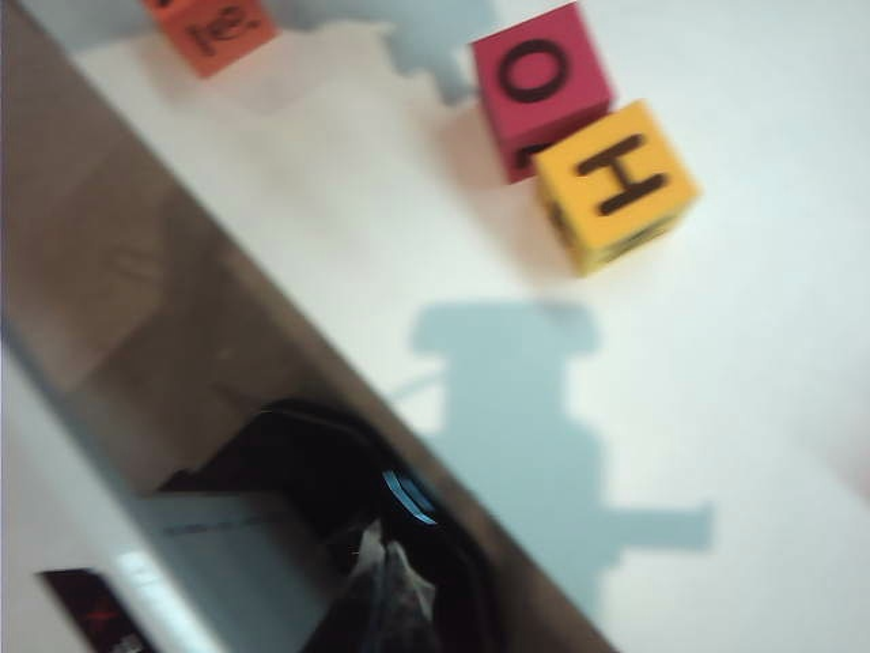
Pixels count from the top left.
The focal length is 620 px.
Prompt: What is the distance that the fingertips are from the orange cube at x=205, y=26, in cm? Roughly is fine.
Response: 32

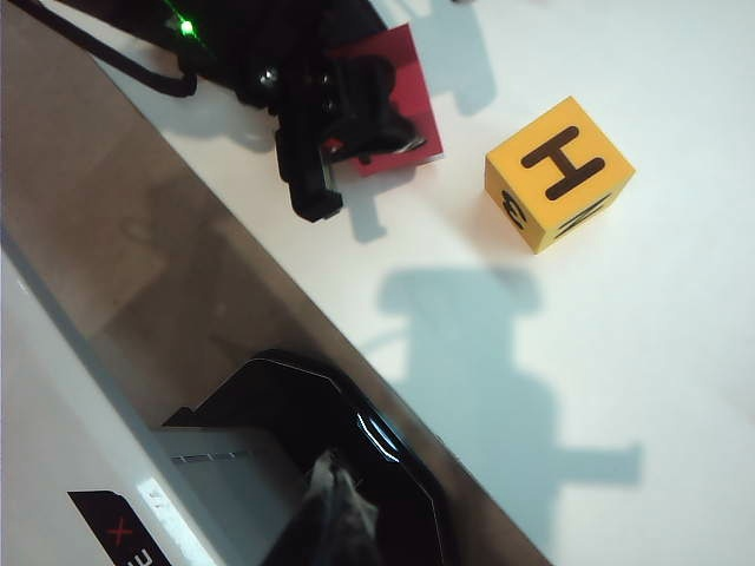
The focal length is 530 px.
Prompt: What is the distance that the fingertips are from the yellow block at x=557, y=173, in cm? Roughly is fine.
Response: 21

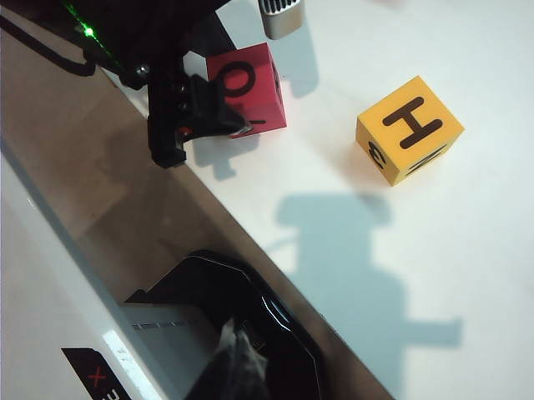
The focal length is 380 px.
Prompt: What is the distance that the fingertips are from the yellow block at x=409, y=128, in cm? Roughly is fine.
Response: 21

